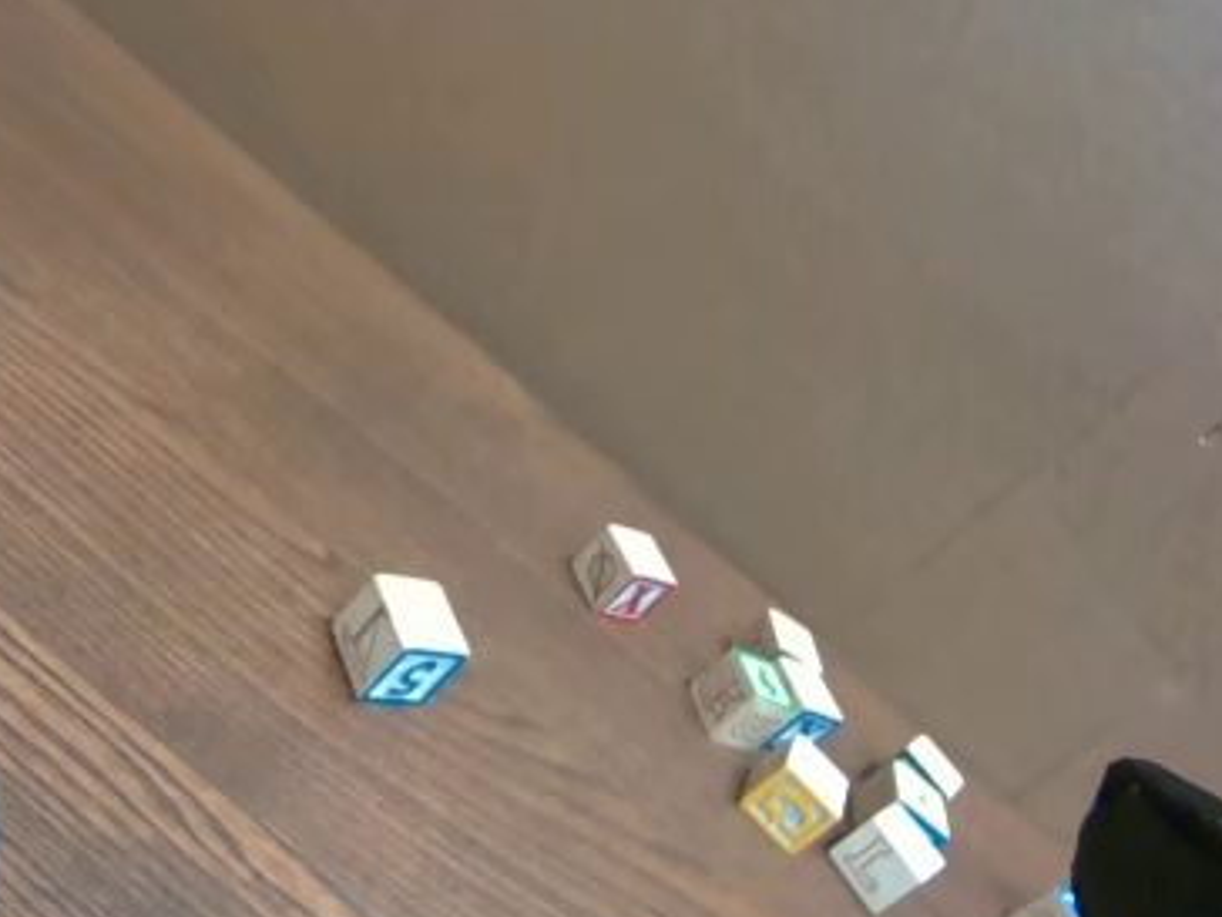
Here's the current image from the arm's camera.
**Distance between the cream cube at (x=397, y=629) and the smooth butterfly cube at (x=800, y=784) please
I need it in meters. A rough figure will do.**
0.20 meters

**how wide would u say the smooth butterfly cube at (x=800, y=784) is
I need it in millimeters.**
37 millimeters

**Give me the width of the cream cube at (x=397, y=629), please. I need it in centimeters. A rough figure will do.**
4 centimeters

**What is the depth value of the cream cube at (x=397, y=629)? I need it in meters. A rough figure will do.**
0.35 meters

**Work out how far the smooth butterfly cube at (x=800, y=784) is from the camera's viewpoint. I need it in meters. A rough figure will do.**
0.44 meters

